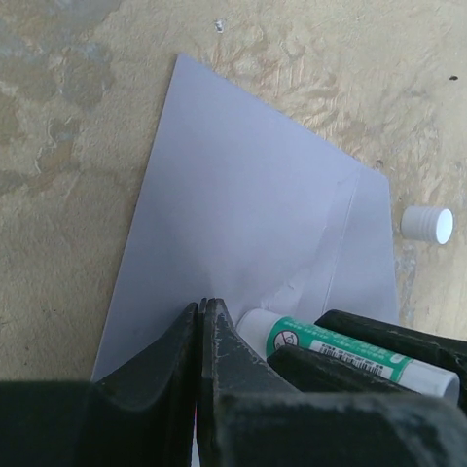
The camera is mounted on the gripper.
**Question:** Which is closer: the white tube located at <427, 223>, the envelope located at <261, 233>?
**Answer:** I'd say the envelope.

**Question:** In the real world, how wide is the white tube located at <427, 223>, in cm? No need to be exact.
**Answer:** roughly 2 centimeters

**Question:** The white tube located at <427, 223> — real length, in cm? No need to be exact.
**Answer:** I'd put the white tube located at <427, 223> at 3 centimeters.

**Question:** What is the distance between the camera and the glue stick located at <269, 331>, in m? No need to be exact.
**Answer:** Roughly 0.15 meters.

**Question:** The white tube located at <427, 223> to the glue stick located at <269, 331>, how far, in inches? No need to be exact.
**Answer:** Close to 5 inches.

